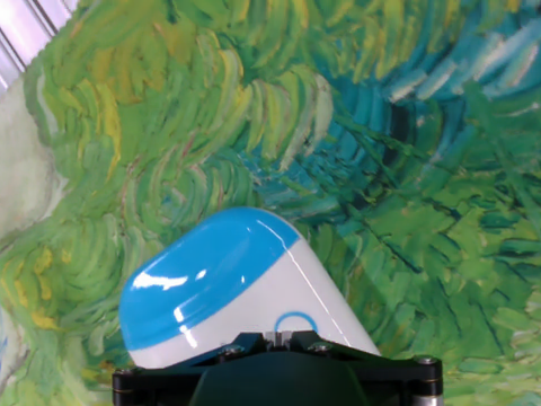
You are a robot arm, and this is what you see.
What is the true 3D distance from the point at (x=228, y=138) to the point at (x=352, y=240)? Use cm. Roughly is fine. 10
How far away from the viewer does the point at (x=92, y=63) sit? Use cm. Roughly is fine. 35
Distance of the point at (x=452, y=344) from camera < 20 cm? no
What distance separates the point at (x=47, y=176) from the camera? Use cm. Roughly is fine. 38
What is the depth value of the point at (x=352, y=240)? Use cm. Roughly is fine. 31
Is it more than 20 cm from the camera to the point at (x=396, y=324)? yes
